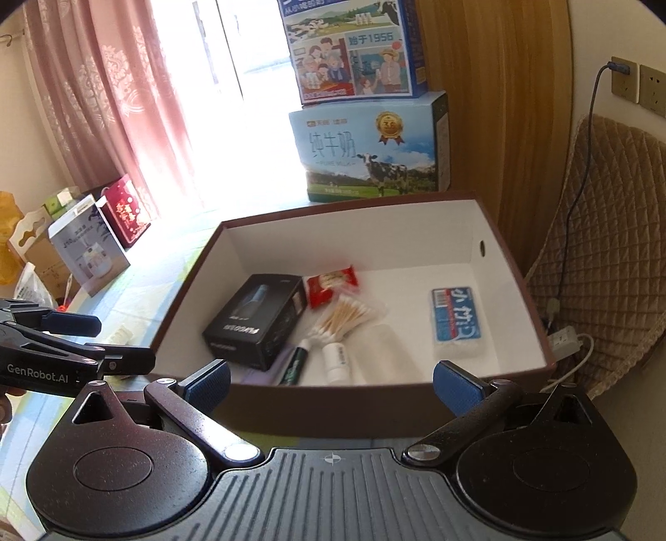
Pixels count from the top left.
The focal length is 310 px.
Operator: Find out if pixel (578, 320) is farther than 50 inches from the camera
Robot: no
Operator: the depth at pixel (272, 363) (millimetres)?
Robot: 340 millimetres
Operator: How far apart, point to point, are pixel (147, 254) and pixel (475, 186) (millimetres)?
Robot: 809 millimetres
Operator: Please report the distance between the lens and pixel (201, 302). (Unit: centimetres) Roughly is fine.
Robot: 35 centimetres
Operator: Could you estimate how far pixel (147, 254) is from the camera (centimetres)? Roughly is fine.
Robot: 65 centimetres
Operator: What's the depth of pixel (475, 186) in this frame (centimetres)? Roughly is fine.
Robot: 68 centimetres
